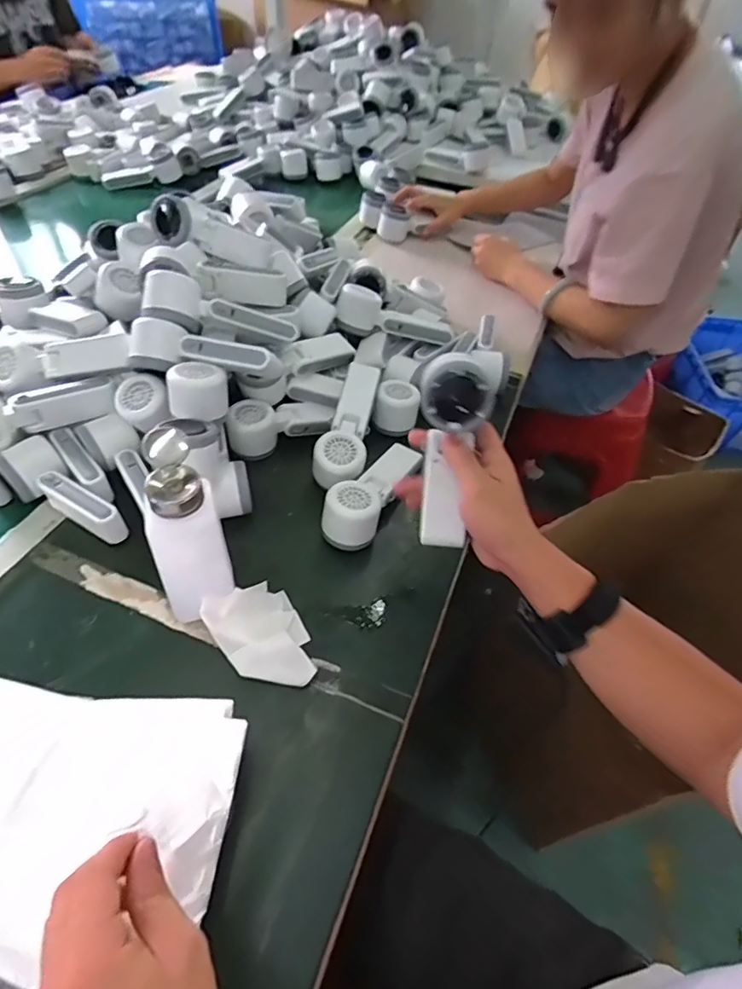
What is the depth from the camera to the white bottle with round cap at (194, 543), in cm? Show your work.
Opposite edges: (155, 469), (199, 618)
True size across the view ≈ 13.3 cm
Apparent size = √((199 − 155)² + (618 − 469)²) = 155 px
Focal length ≈ 520 px
Distance from the camera = focal length × true size ÷ apparent size = 520 × 13.3 ÷ 155 = 44.6 cm
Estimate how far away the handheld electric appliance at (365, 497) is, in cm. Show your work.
Opposite edges: (398, 443), (331, 546)
True size across the view ≈ 13.5 cm
Apparent size = √((398 − 331)² + (546 − 443)²) = 123 px
Distance from the camera = focal length × true size ÷ apparent size = 520 × 13.5 ÷ 123 = 57.1 cm
